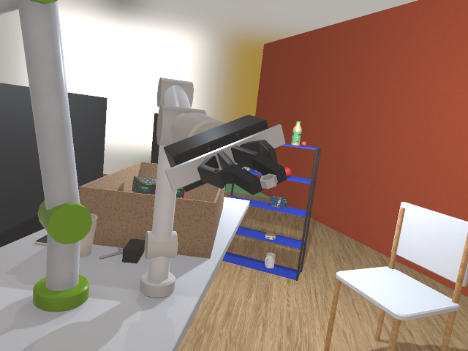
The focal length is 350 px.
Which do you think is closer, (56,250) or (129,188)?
(56,250)

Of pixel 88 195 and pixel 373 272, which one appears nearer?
pixel 88 195

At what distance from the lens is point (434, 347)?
209.6cm

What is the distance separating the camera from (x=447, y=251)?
5.684 feet

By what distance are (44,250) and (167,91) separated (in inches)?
23.89

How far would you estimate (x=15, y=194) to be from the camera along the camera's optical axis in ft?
4.368

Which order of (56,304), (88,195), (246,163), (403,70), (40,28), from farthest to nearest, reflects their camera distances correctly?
(403,70) → (88,195) → (56,304) → (40,28) → (246,163)

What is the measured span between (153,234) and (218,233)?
50.8 centimetres

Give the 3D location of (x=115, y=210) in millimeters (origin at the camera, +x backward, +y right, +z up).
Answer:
(-1028, -347, -104)

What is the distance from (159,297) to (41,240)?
45.0 cm

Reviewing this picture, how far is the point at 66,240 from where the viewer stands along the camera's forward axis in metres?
0.684

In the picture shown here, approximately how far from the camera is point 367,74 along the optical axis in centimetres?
390.3

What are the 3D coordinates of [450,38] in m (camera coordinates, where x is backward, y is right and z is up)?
(-3.050, 1.878, 1.187)

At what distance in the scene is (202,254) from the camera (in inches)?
40.96

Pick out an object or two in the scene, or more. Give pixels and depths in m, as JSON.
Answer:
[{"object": "nut", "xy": [268, 180], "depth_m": 0.285}]

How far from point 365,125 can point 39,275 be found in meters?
3.702

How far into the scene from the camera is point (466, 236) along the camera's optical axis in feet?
5.384

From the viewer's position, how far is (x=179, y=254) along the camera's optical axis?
3.421 feet
